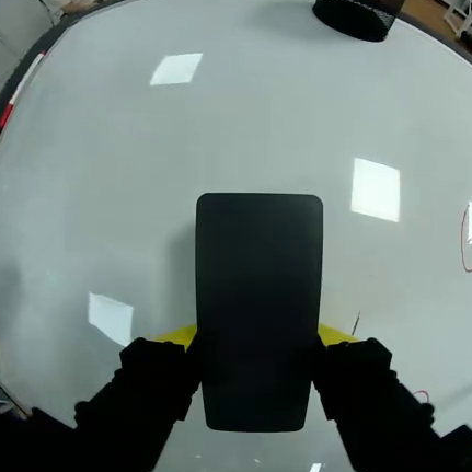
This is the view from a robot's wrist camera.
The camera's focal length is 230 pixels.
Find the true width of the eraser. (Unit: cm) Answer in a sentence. For the eraser, the width is 5.1 centimeters.
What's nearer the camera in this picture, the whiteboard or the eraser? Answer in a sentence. Of the whiteboard and the eraser, the shallower in depth is the eraser.
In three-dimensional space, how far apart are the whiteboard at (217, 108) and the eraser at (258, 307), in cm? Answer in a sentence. As the crow flies, the whiteboard to the eraser is 15.3 centimeters.
